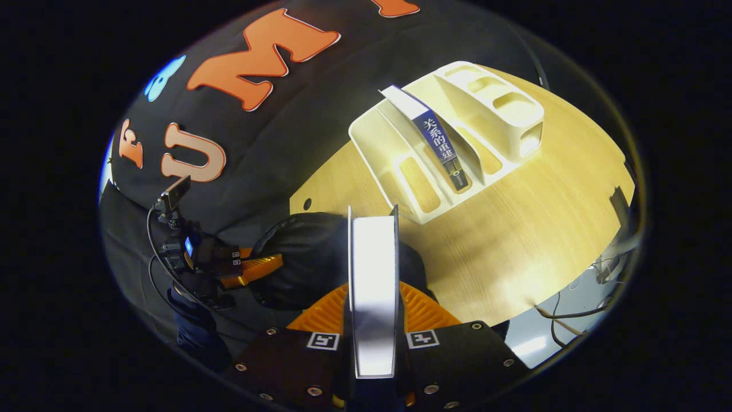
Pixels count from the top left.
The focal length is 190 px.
depth reading for the white-covered book at (372, 285):
12.3cm.
the surface at (450, 264) rearward offset from the surface at (354, 308):
19.4cm.
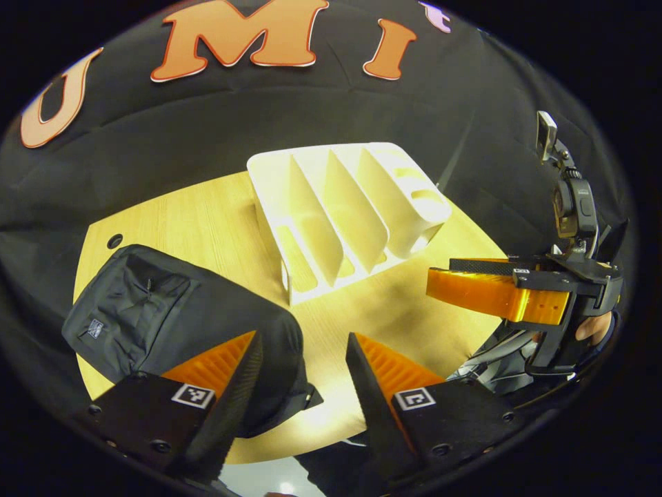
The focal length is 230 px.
depth reading for the white bookshelf at (345, 215):
43.1cm.
the wooden table at (208, 215) rearward offset from the surface at (396, 293):
6.7cm.
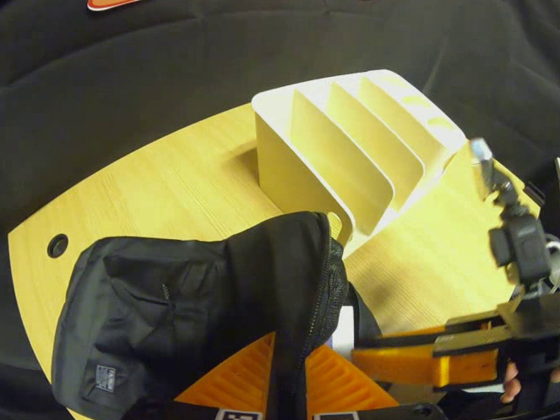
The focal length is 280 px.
depth reading for the schoolbag at (171, 304):
28.8cm.
the surface at (318, 52) rearward offset from the surface at (271, 146):
23.0cm.
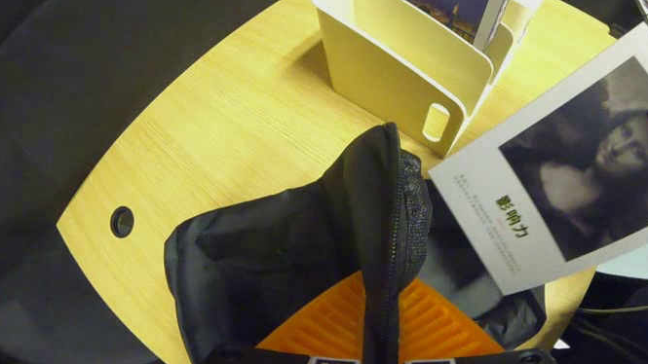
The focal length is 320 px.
depth reading for the wooden bench at (225, 118):
47.0cm.
the surface at (301, 115) rearward offset from the surface at (330, 54):
8.2cm.
